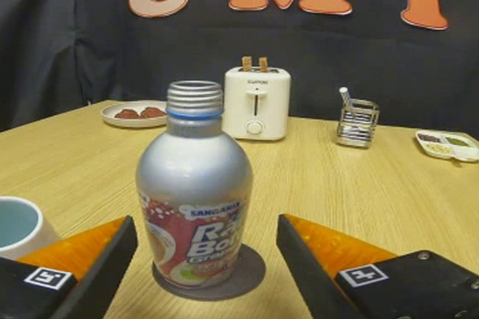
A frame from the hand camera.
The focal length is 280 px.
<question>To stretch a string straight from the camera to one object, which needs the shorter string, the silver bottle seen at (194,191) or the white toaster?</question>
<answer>The silver bottle.</answer>
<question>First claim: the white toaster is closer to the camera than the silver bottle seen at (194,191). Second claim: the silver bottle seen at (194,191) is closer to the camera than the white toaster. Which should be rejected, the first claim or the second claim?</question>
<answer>The first claim.</answer>
